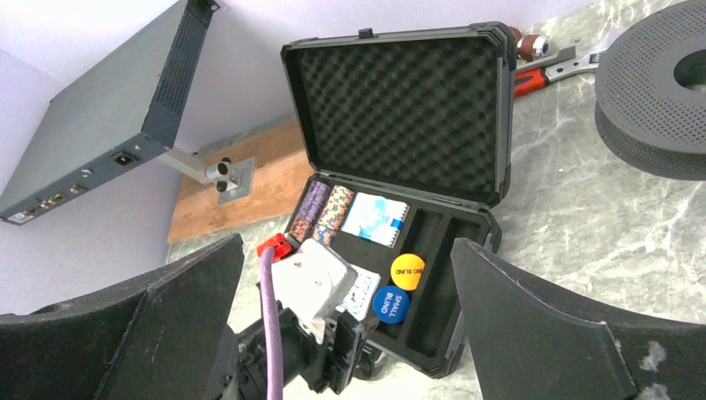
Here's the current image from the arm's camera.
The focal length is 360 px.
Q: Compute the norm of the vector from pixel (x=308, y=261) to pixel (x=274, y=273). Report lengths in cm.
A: roughly 2.6 centimetres
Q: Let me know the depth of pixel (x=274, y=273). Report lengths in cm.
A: roughly 24.9 centimetres
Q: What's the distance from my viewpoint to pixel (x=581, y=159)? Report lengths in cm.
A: roughly 47.1 centimetres
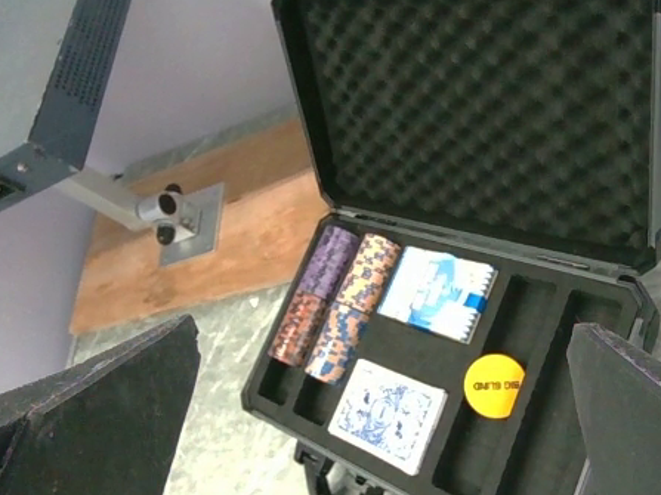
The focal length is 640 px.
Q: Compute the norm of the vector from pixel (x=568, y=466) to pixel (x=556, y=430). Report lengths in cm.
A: roughly 2.6 centimetres
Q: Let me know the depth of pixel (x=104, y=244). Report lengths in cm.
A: roughly 95.8 centimetres
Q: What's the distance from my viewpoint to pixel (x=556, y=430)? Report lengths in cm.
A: roughly 45.2 centimetres
